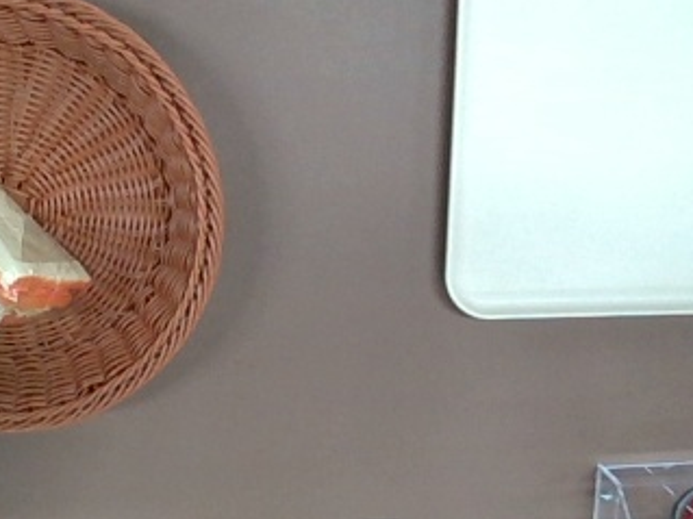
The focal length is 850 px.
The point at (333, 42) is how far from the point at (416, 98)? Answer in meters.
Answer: 0.07
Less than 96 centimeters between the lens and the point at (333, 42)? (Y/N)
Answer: Y
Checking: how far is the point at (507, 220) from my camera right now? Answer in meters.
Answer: 0.62
